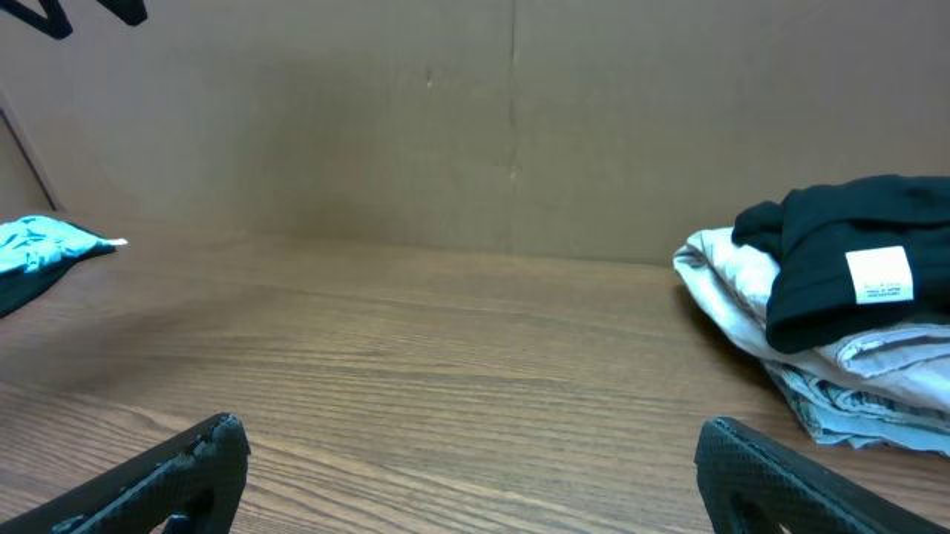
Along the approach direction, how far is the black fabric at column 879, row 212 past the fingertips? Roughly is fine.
25 centimeters

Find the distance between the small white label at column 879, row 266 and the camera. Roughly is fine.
28 centimeters

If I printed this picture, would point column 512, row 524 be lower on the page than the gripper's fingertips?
yes

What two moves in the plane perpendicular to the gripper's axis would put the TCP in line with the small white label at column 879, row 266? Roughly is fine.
24 centimeters right / 4 centimeters down

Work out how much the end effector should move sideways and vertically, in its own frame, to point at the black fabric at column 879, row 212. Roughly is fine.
28 centimeters right / 3 centimeters down

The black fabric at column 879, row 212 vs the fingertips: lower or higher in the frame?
higher

